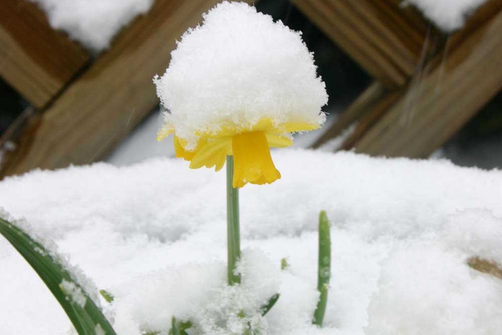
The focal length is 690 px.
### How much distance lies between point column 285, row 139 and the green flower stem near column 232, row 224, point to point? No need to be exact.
6 centimeters

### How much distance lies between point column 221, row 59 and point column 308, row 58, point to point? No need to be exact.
4 centimeters

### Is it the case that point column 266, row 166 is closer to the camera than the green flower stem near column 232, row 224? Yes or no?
yes

